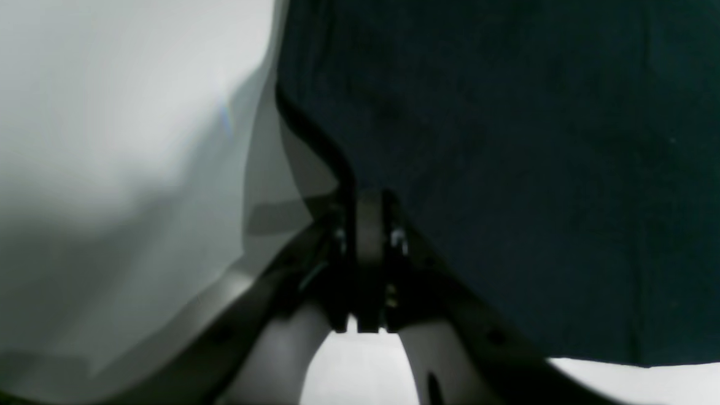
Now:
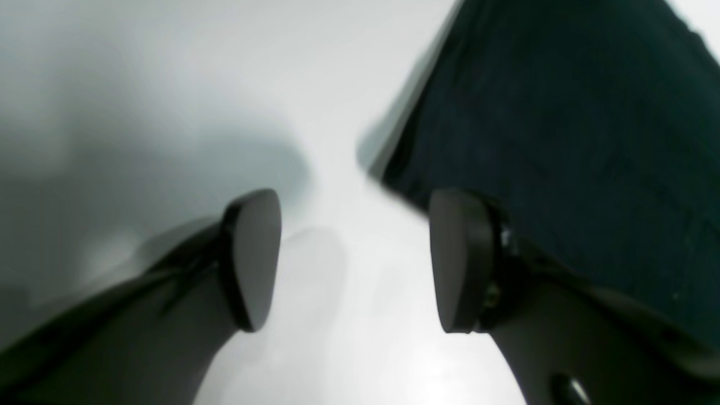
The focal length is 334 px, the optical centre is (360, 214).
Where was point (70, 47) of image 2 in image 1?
out of view
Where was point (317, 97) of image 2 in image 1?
out of view
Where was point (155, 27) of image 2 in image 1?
out of view
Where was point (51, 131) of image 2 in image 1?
out of view
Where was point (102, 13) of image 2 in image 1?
out of view
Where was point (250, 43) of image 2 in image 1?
out of view
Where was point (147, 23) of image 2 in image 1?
out of view
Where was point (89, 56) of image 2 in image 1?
out of view
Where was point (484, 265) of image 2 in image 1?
on the gripper
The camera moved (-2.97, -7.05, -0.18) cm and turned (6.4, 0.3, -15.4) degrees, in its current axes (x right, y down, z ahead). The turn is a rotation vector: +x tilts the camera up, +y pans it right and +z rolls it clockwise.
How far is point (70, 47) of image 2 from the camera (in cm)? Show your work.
Same point in image 1: out of view, so can't triangulate
Depth by eye ≈ 14.3 cm
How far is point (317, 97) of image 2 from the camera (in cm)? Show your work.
Same point in image 1: out of view, so can't triangulate
Depth by eye ≈ 17.2 cm
